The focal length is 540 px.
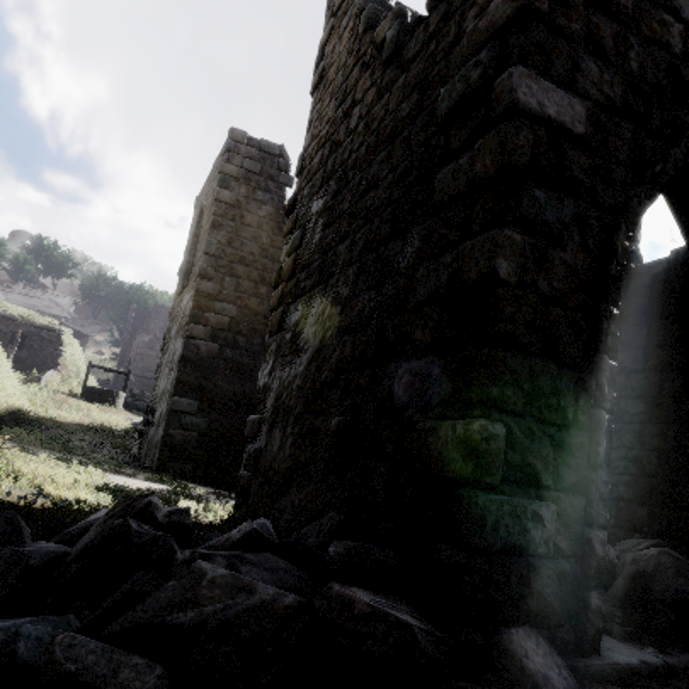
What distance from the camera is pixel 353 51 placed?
8058 millimetres

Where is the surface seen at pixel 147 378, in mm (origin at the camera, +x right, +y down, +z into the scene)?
(-16289, 2797, 45792)

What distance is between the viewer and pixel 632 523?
830 cm

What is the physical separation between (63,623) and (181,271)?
62.5 feet

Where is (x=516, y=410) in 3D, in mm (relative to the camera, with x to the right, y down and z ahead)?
(1103, 421, 3437)

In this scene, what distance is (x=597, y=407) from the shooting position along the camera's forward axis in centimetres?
365

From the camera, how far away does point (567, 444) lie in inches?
141

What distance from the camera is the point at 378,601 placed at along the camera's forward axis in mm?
2873

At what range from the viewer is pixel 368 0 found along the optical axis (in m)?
7.88

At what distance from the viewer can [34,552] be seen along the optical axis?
3.75 m

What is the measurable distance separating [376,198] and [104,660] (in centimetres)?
484

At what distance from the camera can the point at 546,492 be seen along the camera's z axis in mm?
3451

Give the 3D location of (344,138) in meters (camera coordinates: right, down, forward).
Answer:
(0.02, -2.82, 7.46)

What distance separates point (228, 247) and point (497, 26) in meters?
12.9

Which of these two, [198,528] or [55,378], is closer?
[198,528]

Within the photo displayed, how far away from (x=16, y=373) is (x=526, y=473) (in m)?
28.6

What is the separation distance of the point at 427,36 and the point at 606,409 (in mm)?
4140

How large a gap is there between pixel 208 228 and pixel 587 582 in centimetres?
1478

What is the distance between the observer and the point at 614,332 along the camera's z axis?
386cm
